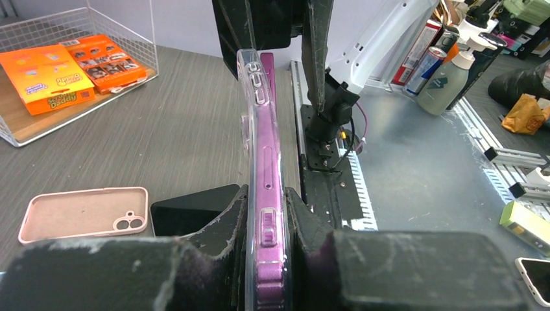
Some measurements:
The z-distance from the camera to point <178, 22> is 71cm.
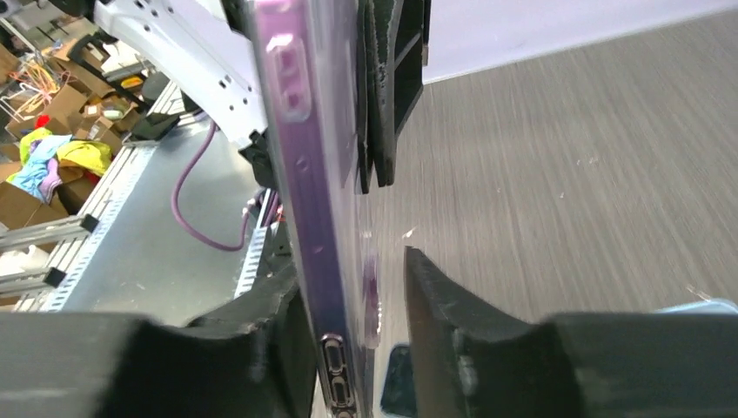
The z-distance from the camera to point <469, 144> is 54cm.
